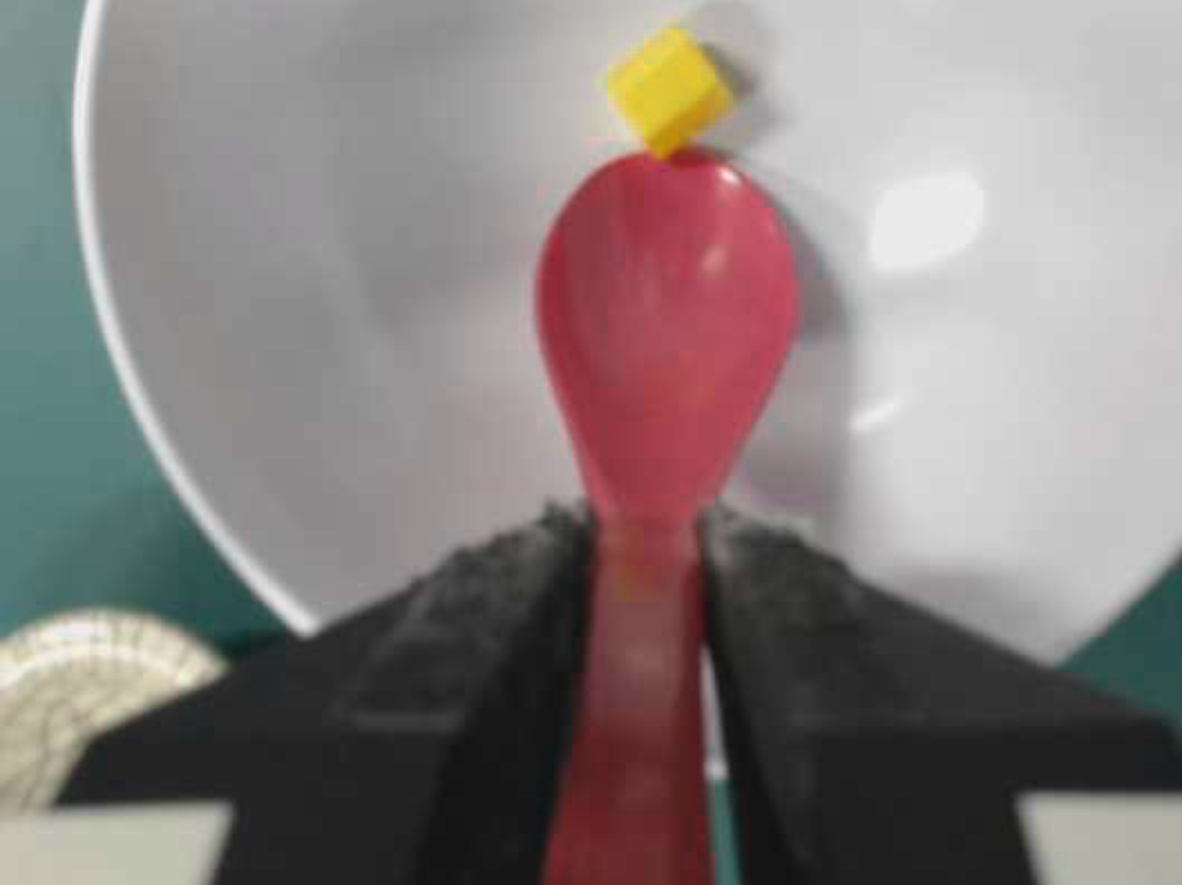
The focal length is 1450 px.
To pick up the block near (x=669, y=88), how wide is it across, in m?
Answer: 0.014
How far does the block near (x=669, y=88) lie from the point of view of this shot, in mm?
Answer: 213
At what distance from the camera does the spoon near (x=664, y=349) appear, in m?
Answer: 0.194
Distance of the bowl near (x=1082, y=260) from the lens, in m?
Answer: 0.205
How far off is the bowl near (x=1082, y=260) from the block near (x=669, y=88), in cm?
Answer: 6.5
